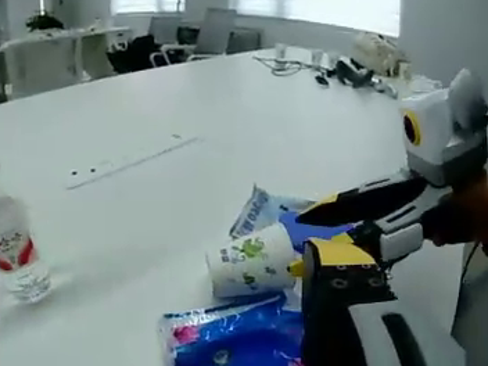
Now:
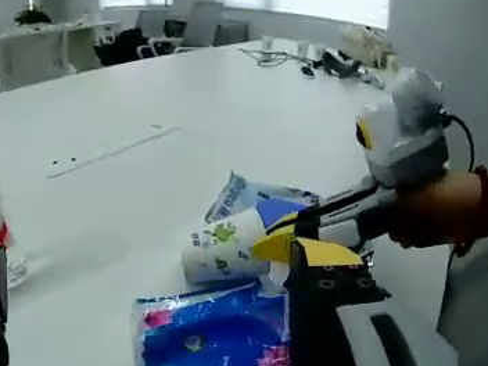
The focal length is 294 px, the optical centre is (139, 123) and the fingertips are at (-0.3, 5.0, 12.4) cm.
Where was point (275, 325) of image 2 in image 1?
[297, 336]
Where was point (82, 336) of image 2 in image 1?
[109, 351]
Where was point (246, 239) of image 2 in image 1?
[274, 254]
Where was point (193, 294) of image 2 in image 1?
[219, 309]
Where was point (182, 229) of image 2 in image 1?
[205, 243]
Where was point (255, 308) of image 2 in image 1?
[281, 322]
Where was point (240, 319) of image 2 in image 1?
[266, 333]
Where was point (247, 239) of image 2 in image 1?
[275, 254]
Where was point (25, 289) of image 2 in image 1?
[48, 303]
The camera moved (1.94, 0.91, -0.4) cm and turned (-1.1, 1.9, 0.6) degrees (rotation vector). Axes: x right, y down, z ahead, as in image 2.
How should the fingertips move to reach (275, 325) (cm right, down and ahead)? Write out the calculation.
In image 1: (297, 336)
Lens distortion: too large to triangulate
Estimated depth ~ 19.0 cm
Right of the camera ~ 11.7 cm
Down from the camera ~ 17.5 cm
Offset = (right, down, depth) - fingertips = (11.7, 17.5, 19.0) - (-0.3, 5.0, 12.4) = (12.0, 12.5, 6.6) cm
Between the fingers? no
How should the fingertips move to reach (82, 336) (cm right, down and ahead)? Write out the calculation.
In image 1: (109, 351)
Lens distortion: too large to triangulate
Estimated depth ~ 21.6 cm
Right of the camera ~ -5.3 cm
Down from the camera ~ 19.7 cm
Offset = (right, down, depth) - fingertips = (-5.3, 19.7, 21.6) - (-0.3, 5.0, 12.4) = (-5.0, 14.7, 9.2) cm
Between the fingers? no
